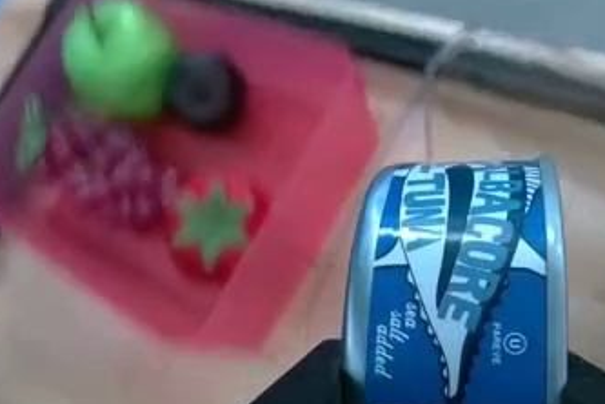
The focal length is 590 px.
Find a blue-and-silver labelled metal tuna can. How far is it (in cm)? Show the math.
Pixel: (456, 293)
Opposite edges: (346, 373), (565, 373)
Size in the image = 565 - 346 = 219 px
Physical size ≈ 3.2 cm
Distance from the camera = focal length × physical size / size in the image = 590 × 3.2 / 219 = 8.6 cm
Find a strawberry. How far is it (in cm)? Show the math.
Pixel: (218, 210)
Opposite edges: (182, 268), (241, 176)
Size in the image = √((241 - 182)² + (268 - 176)²) = 109 px
Physical size ≈ 6.1 cm
Distance from the camera = focal length × physical size / size in the image = 590 × 6.1 / 109 = 33.0 cm
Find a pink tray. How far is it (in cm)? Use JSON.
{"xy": [153, 293], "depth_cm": 39.1}
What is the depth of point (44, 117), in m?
0.412
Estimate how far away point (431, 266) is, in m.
0.091
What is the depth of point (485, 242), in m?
0.091
